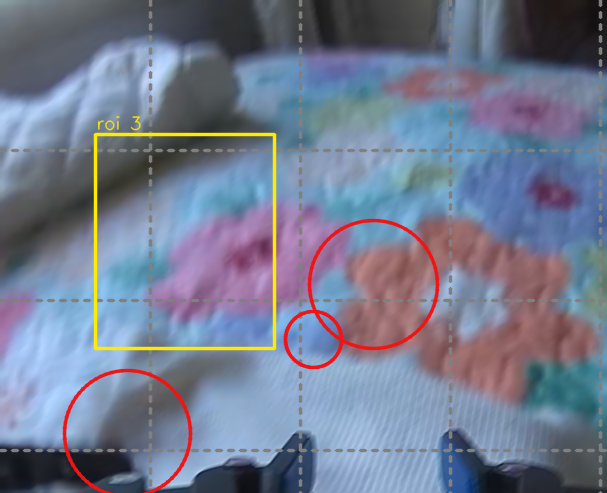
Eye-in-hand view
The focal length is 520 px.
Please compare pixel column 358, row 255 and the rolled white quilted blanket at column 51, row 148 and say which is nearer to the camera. pixel column 358, row 255
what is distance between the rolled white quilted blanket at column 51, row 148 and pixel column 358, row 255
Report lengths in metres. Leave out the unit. 0.39
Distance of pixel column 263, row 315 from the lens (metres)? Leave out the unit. 0.34
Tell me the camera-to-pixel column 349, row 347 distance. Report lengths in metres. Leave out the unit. 0.29
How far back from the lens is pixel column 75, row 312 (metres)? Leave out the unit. 0.39
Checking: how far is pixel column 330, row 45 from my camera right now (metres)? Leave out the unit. 1.37
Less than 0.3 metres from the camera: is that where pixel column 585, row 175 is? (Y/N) N
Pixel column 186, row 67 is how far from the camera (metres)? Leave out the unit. 0.62
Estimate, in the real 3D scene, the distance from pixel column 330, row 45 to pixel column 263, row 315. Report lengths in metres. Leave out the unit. 1.20
